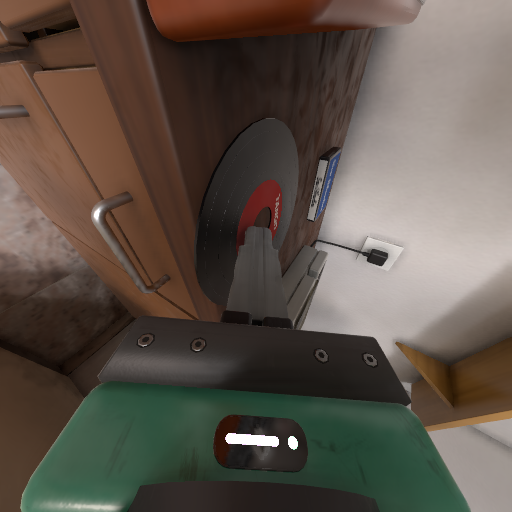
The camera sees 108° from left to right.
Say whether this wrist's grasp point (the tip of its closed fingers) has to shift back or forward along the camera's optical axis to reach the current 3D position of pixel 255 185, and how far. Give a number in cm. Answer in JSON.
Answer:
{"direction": "back", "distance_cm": 1.8}

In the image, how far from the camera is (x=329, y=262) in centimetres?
60.2

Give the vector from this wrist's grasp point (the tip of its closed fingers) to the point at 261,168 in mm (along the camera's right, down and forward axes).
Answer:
(2, -51, -20)

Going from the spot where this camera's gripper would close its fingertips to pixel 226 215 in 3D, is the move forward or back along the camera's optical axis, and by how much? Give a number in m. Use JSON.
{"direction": "back", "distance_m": 0.036}

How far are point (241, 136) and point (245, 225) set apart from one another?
0.065m

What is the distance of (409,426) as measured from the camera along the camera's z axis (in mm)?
43

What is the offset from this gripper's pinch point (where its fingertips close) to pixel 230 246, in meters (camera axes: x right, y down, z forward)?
(-0.023, 0.011, -0.017)

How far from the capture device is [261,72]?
0.112 metres

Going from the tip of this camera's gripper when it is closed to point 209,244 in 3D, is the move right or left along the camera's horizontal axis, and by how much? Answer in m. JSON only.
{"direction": "left", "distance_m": 0.034}

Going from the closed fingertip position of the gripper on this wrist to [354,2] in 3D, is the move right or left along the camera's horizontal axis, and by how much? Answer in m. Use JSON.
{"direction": "right", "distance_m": 0.025}

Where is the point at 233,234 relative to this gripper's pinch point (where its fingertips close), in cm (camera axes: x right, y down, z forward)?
(-2.0, 0.1, -2.0)

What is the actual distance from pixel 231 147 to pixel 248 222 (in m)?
0.062

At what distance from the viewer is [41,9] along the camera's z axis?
10.8 cm

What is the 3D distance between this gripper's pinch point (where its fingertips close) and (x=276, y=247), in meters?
0.088

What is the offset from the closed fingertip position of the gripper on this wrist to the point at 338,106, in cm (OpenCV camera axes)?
(11.6, -19.5, 9.8)

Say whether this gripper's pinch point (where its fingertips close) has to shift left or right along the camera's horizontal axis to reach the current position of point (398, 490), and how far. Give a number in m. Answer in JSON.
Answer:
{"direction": "right", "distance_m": 0.025}

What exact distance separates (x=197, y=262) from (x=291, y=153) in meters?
0.143

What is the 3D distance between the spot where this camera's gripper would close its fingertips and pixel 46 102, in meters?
0.229

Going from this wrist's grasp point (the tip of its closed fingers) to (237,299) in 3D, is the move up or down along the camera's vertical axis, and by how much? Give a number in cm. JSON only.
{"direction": "down", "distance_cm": 3.8}

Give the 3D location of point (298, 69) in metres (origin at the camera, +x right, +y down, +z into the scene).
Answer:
(0.033, -0.146, 0.145)
